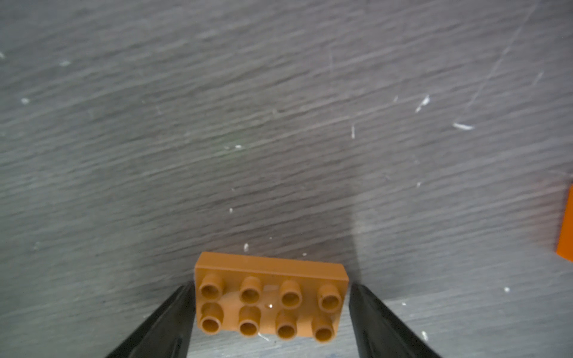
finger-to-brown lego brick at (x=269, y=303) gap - 0.011 m
